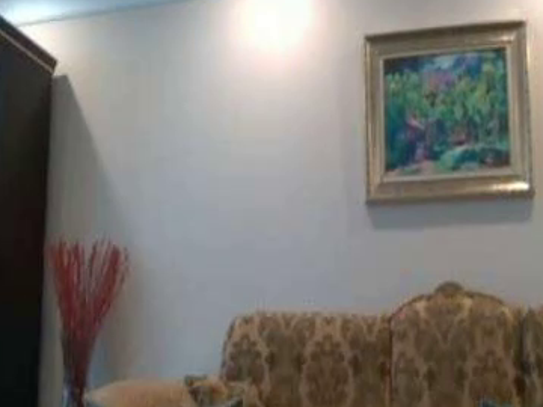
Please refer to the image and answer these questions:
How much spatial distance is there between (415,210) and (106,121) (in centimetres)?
172.8

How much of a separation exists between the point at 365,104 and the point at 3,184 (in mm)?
1811

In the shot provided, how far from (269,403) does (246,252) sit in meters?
0.669

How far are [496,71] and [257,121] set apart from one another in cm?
120.3

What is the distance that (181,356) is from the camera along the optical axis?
2.494 metres

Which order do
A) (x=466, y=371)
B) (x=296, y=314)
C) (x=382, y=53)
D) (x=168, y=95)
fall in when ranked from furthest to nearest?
(x=168, y=95) > (x=382, y=53) > (x=296, y=314) > (x=466, y=371)

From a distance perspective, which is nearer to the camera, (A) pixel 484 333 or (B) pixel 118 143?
(A) pixel 484 333

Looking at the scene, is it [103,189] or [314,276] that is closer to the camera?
[314,276]

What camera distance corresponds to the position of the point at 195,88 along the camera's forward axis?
8.980 ft

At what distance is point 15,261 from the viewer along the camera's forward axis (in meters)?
2.632

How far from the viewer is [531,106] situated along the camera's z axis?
220.9 cm

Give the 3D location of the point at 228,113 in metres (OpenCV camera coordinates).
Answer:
(-0.215, -0.350, 2.655)

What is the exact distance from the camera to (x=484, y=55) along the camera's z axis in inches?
90.00

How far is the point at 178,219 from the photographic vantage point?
263.6 cm

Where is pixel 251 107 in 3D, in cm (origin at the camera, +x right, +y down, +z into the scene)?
(-9.6, -37.2, 262.3)

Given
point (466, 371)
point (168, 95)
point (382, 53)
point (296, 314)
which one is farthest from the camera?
point (168, 95)

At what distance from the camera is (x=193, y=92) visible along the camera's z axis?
2.736 metres

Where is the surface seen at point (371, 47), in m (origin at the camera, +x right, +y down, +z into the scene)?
(0.506, -0.584, 2.449)

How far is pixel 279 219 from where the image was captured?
2480mm

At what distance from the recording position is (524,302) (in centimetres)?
207.4

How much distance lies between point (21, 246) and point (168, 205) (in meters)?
0.750

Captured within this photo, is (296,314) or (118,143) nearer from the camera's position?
(296,314)

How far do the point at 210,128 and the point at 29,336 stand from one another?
1.246 meters
